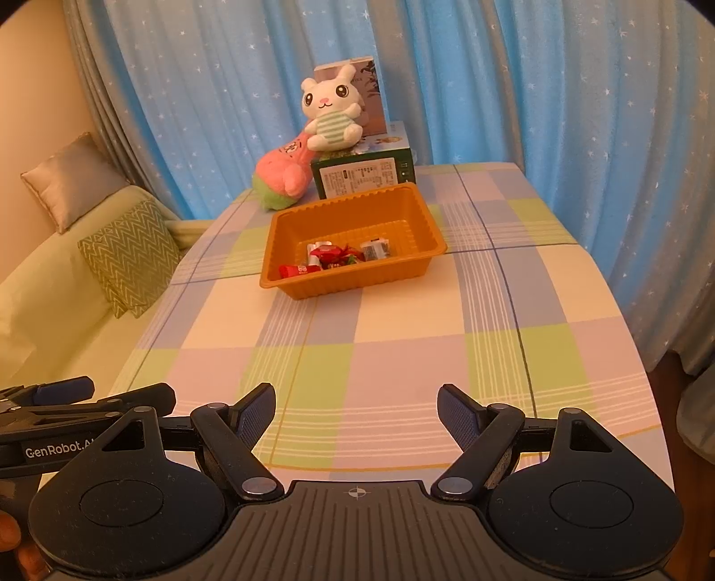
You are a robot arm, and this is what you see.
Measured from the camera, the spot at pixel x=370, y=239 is 23.5 in away.
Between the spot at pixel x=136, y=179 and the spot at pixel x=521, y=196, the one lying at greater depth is the spot at pixel x=136, y=179.
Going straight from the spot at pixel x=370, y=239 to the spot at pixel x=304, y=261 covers 5.0 in.
